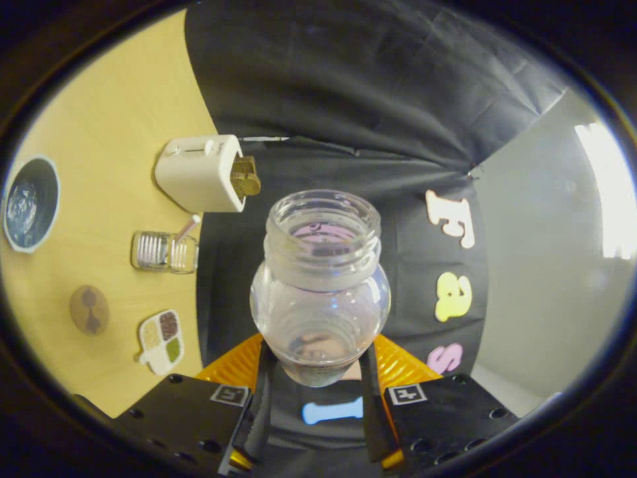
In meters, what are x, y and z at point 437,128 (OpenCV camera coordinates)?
(0.520, -0.569, 0.738)

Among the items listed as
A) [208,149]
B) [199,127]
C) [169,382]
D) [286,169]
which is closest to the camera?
[169,382]

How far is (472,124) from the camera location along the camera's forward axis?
64.6 cm

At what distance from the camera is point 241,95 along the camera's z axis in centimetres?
57.9

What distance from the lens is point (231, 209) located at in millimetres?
513

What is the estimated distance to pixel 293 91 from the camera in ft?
1.905

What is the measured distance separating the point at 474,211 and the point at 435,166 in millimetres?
376

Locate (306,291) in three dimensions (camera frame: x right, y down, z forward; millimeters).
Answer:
(-4, 22, 76)

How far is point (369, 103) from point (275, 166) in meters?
0.518

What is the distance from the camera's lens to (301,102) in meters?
0.649

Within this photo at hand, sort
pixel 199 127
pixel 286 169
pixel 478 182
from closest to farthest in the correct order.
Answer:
1. pixel 199 127
2. pixel 286 169
3. pixel 478 182

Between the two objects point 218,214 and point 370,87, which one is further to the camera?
point 218,214

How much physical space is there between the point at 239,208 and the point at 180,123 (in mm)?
319

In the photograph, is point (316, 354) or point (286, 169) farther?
point (286, 169)

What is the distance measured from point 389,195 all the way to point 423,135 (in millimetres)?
378

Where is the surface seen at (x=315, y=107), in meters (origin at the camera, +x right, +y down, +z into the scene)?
(-0.014, -0.569, 0.681)

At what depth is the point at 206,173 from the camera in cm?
35.0

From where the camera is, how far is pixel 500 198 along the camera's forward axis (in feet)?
3.094

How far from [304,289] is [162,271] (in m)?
0.334

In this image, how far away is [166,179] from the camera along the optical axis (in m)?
0.337

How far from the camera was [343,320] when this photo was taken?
3.15 inches

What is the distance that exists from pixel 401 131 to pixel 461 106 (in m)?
0.323

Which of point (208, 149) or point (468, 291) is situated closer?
point (208, 149)
